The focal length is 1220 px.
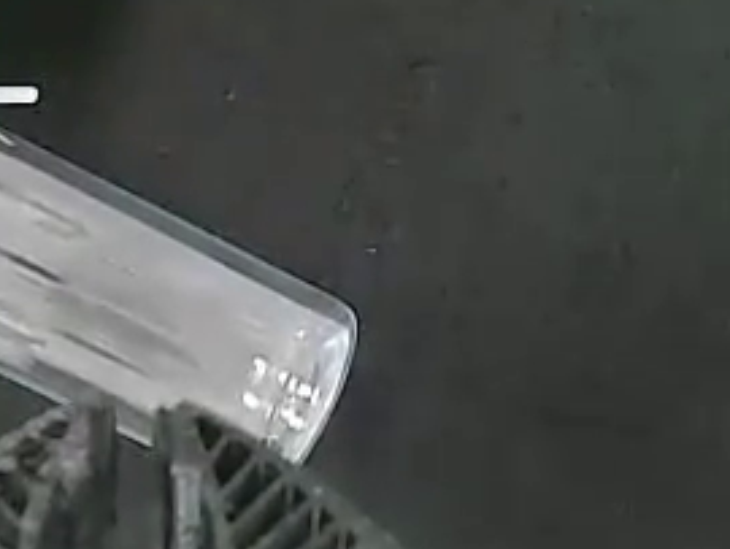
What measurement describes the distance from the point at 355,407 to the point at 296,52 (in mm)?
78

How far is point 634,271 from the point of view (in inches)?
11.35

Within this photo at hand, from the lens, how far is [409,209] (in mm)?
273

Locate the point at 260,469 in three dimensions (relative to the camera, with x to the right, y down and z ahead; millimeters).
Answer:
(-10, 19, 118)

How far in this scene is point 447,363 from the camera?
0.272 m

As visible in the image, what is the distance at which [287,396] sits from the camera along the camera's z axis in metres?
0.232

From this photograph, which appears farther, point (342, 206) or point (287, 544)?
point (342, 206)

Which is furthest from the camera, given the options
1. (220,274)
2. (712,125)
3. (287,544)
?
(712,125)

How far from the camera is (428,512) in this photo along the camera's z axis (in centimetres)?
26.7

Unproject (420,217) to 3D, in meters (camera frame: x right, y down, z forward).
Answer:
(0.012, -0.013, 0.274)

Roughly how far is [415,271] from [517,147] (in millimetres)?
38

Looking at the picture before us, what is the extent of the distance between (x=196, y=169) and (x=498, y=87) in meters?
0.072

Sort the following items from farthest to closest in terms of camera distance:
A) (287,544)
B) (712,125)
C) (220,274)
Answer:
(712,125) > (220,274) > (287,544)

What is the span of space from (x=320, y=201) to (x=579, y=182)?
61mm

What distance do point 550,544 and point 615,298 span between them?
0.186 ft

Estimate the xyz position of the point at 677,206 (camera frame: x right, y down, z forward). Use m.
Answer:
(0.071, -0.016, 0.293)

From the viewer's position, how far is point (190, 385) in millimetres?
228

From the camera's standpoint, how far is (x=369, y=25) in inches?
10.81

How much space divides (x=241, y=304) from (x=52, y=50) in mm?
71

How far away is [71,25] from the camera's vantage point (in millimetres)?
254

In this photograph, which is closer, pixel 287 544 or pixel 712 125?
pixel 287 544

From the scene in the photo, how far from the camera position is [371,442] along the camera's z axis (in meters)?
0.264

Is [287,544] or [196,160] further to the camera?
[196,160]
